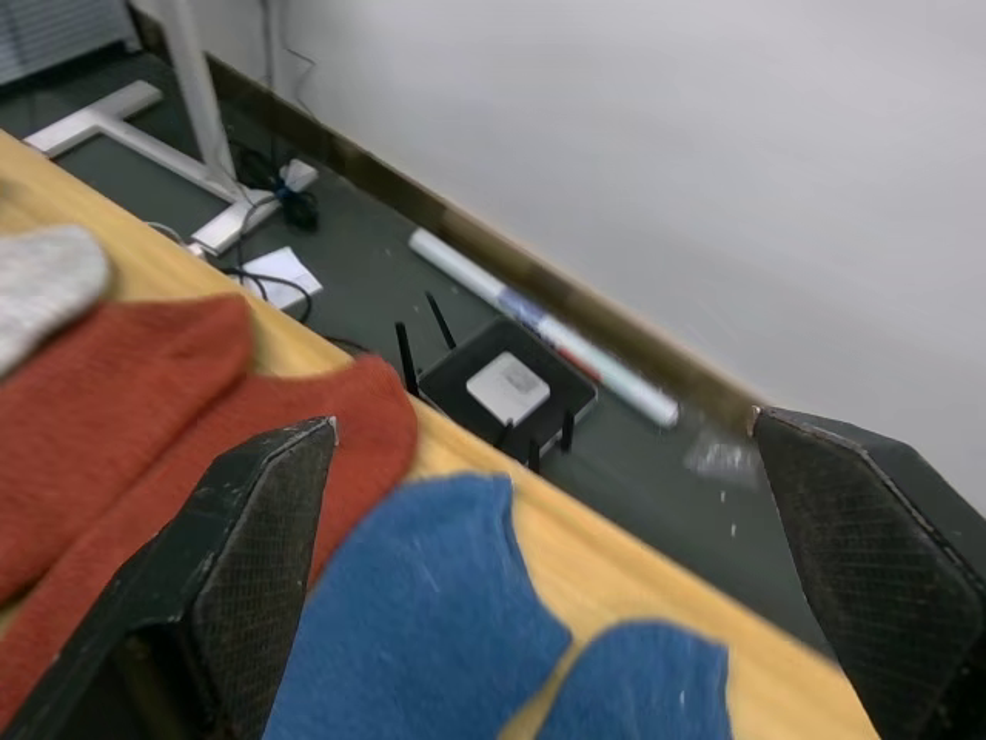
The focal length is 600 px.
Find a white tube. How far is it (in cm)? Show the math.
Pixel: (570, 343)
Endpoints: (415, 233), (677, 420)
Size in pixels = √((677 − 415)² + (420 − 233)²) = 322 px
Physical size ≈ 61.3 cm
Distance from the camera = focal length × physical size / size in pixels = 600 × 61.3 / 322 = 114.2 cm
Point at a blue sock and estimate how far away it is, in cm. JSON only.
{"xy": [429, 639], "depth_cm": 20.9}
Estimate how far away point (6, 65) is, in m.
1.270
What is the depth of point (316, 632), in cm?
20.5
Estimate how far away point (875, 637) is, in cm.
7.2
